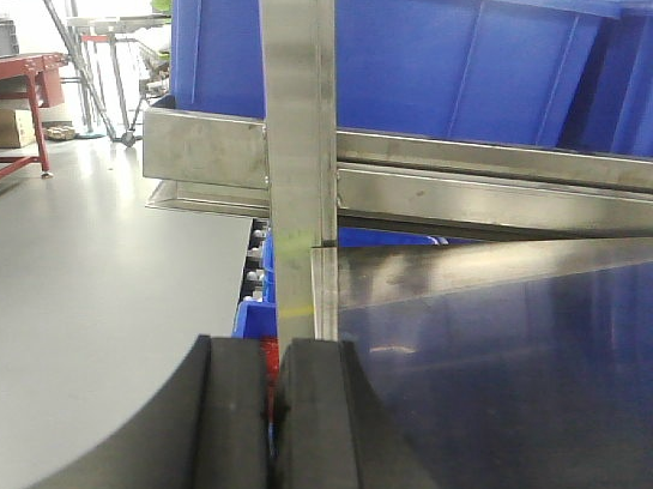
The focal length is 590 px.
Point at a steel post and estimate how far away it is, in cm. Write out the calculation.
Location: (297, 144)
Edge pixels: (268, 172), (334, 170)
Apparent size = √((334 - 268)² + (172 - 170)²) = 66 px
True size ≈ 6.0 cm
Distance = focal length · true size / apparent size = 590 · 6.0 / 66 = 53.6 cm
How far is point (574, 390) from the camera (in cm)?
33.8
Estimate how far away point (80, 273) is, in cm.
210.8
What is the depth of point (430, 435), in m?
0.31
